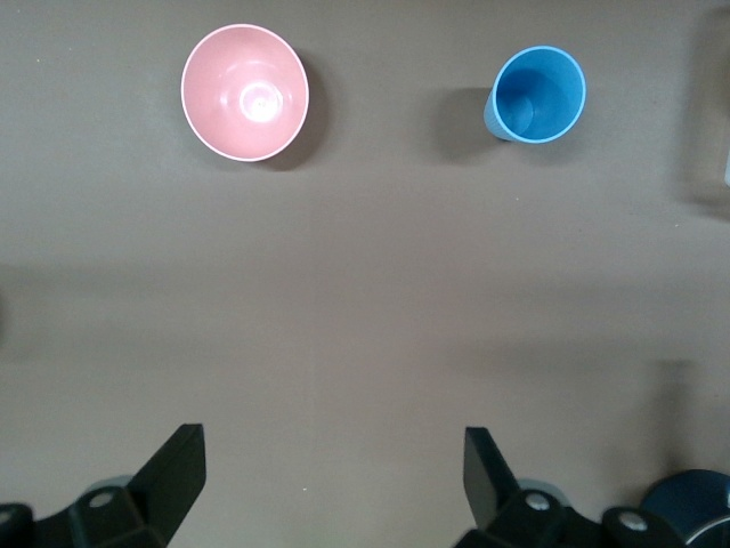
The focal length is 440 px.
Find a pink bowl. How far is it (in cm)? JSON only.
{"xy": [244, 90], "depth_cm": 50.2}
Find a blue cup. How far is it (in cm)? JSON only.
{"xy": [536, 102], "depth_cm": 47.8}
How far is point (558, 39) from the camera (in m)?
0.480
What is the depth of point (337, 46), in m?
0.495
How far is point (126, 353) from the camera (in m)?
0.582
